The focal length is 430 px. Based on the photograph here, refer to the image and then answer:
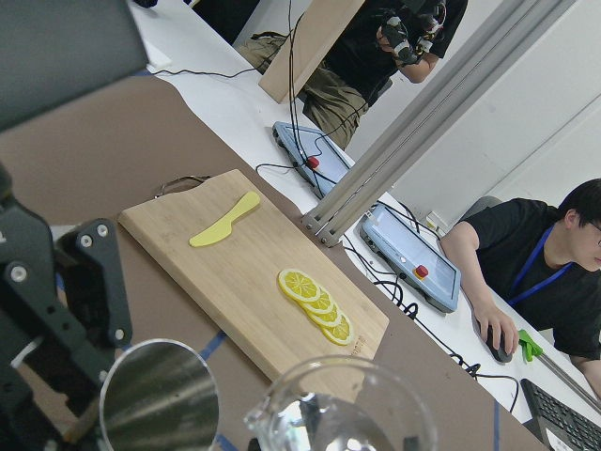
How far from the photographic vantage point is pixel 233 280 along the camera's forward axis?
49.8 centimetres

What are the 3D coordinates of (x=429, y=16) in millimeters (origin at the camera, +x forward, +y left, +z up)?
(1126, -332, 539)

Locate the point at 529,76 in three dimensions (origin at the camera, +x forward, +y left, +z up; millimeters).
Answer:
(2170, -1139, 738)

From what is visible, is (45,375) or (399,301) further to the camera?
(399,301)

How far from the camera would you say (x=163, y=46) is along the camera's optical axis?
1.101m

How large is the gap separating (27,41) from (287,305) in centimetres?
46.0

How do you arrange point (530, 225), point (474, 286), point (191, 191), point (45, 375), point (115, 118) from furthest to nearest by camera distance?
point (530, 225) → point (474, 286) → point (115, 118) → point (191, 191) → point (45, 375)

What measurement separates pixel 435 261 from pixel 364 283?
51.1 cm

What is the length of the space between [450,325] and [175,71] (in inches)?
34.85

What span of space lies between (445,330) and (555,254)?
0.590m

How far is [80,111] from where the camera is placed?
22.29 inches

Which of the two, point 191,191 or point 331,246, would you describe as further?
point 331,246

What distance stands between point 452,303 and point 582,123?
1685 mm

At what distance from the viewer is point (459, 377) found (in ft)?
2.267

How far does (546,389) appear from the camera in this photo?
1102 mm

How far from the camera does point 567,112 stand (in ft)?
7.098

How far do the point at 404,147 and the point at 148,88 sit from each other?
41.8 cm

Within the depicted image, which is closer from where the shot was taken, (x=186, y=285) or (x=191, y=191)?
(x=186, y=285)

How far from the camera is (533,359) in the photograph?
1183mm

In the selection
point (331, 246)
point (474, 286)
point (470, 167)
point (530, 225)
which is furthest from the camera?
point (470, 167)

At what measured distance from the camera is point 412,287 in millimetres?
1026

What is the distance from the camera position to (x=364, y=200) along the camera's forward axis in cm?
65.2

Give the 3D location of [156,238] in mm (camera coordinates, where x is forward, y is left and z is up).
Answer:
(469, 157, -15)
